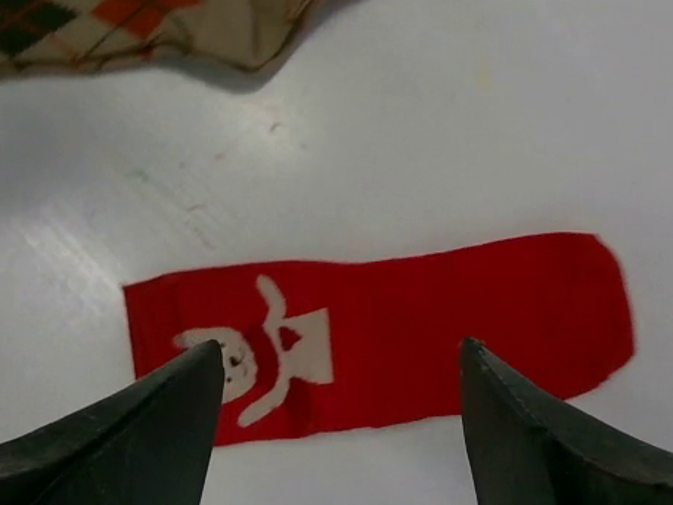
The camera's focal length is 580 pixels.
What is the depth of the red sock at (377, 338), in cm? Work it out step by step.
Actual size ≈ 24.4 cm
Edge pixels: (137, 365), (630, 311)
Size in the image = √((630 − 137)² + (365 − 311)²) = 496 px
Distance from the camera = focal length × actual size ÷ size in the image = 580 × 24.4 ÷ 496 = 28.5 cm
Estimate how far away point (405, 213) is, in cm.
29.0
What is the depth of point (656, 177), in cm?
29.9
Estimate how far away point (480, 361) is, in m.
0.13
